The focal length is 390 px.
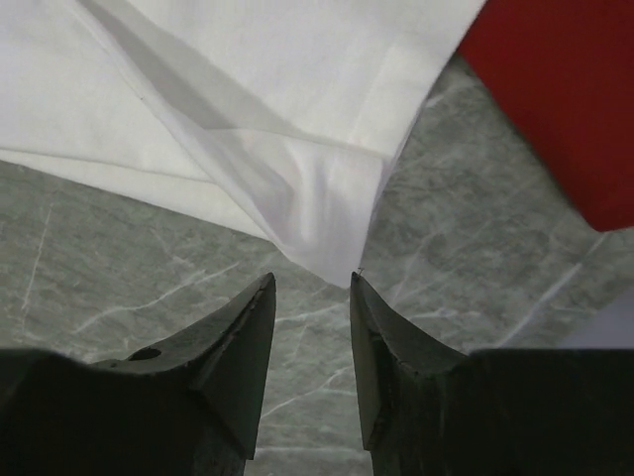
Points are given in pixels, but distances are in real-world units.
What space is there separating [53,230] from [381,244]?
0.631 feet

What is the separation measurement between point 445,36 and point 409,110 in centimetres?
4.0

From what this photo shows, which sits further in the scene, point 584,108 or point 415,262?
point 415,262

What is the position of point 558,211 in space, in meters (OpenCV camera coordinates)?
(0.131, -0.014, 0.216)

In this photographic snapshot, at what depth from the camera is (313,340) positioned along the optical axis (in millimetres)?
264

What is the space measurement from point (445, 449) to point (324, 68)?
0.172 metres

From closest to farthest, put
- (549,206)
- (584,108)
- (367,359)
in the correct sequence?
(367,359)
(584,108)
(549,206)

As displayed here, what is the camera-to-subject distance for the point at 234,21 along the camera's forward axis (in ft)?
0.567

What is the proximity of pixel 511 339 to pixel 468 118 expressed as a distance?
0.509 ft

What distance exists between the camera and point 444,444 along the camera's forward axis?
0.044m

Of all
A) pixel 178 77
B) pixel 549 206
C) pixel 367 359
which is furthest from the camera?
pixel 549 206

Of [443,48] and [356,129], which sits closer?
[443,48]

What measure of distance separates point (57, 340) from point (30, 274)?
5.5cm

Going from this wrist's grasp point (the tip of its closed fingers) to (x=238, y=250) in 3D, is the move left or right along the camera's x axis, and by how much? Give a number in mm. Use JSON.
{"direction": "left", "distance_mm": 46}

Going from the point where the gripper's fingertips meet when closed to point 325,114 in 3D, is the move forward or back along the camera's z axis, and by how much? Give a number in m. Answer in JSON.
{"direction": "forward", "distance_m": 0.043}

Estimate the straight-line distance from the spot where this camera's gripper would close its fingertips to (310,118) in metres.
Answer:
0.088

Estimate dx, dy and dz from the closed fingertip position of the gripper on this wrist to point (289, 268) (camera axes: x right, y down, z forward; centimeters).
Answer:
(-1.6, 0.1, 8.7)

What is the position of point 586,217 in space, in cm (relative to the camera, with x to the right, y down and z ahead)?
(13.6, -0.9, 20.0)

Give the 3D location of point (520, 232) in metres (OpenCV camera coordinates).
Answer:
(0.113, -0.002, 0.223)

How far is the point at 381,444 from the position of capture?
68 mm

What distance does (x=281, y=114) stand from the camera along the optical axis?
0.632 ft

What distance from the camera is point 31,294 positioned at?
248 mm

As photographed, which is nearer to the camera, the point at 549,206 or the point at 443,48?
the point at 443,48

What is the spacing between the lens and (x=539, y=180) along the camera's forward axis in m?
0.208

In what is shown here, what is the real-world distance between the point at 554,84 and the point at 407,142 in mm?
68

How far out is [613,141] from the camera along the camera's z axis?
16.3 cm

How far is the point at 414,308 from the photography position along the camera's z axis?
0.250 meters
